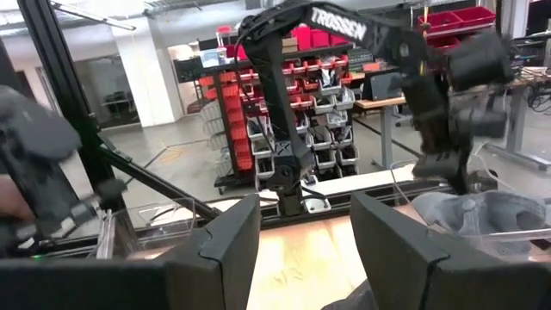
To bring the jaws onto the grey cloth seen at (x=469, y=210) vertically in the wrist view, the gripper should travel 14 centimetres down.
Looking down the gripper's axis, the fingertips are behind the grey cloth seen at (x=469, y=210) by 22 centimetres.
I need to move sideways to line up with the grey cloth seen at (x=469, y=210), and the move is 25 centimetres right.
